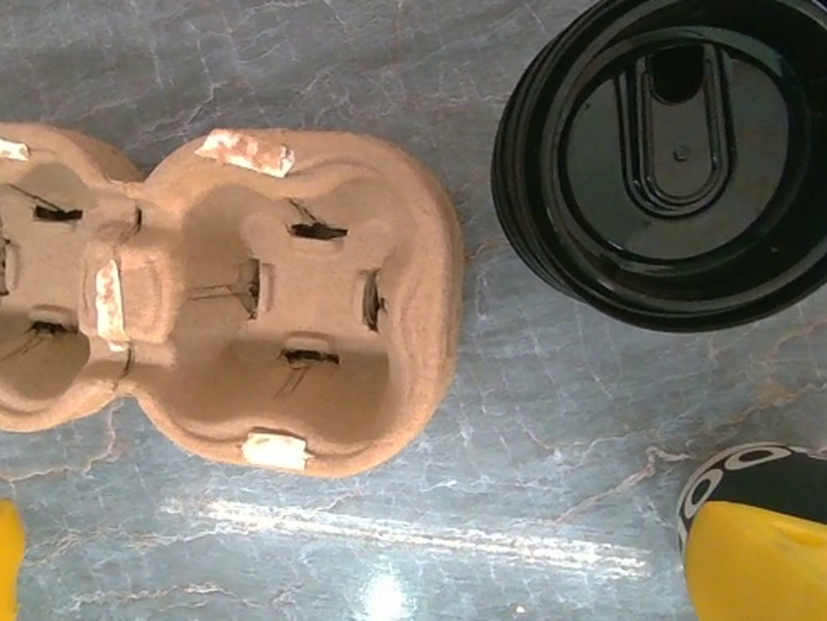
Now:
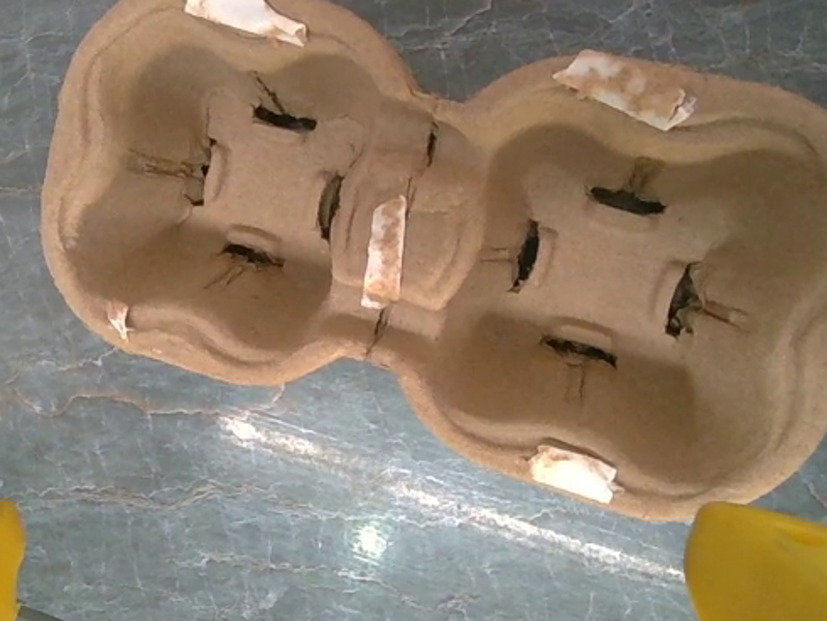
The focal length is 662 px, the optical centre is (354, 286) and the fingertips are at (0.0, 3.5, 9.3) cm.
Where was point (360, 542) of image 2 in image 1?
[200, 558]
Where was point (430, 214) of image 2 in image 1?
[135, 270]
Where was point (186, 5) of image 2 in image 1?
out of view
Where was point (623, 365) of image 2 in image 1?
[344, 361]
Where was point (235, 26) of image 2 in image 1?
out of view
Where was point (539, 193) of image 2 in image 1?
[254, 237]
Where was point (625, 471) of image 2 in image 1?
[314, 442]
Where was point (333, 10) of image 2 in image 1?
[42, 130]
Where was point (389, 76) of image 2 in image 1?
[88, 172]
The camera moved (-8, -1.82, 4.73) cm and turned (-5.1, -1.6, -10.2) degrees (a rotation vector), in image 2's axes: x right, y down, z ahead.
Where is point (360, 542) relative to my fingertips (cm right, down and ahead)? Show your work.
Match in image 1: (200, 558)
Lens distortion: small
With the camera's turn undone = (200, 558) rotated by (5.1, 1.6, 10.2) degrees = (185, 462)
Shift in x = 185 - 360 = -175 px
Pixels from centre = 185 - 354 = -169 px
Depth = (focal length * move right - pixels from centre * move ahead) / shift = (662 * (-8) - (-169) * 4.73) / (-175) = (-5296 - (-799.37)) / (-175) = -4496.63 / (-175) = 25.7 cm
Right of the camera = (x - centre x) * depth / focal length = (360 - 354) * 25.7 / 662 = 0.2 cm
Down from the camera = (y - centre y) * depth / focal length = (542 - 286) * 25.7 / 662 = 9.9 cm
Offset = (right, down, depth) - fingertips = (0.2, 9.9, 25.7) - (0.0, 3.5, 9.3) = (0.2, 6.4, 16.4) cm
Would closing now pinch that exact spot? no
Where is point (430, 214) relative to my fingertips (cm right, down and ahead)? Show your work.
Match in image 1: (135, 270)
Lens distortion: small
With the camera's turn undone = (135, 270) rotated by (5.1, 1.6, 10.2) degrees = (165, 174)
Shift in x = 165 - 430 = -265 px
Pixels from centre = 165 - 354 = -189 px
Depth = (focal length * move right - pixels from centre * move ahead) / shift = (662 * (-8) - (-189) * 4.73) / (-265) = (-5296 - (-893.97)) / (-265) = -4402.03 / (-265) = 16.6 cm
Right of the camera = (x - centre x) * depth / focal length = (430 - 354) * 16.6 / 662 = 1.9 cm
Down from the camera = (y - centre y) * depth / focal length = (214 - 286) * 16.6 / 662 = -1.8 cm
Offset = (right, down, depth) - fingertips = (1.9, -1.8, 16.6) - (0.0, 3.5, 9.3) = (1.9, -5.3, 7.3) cm
Would closing now pinch that exact spot? no
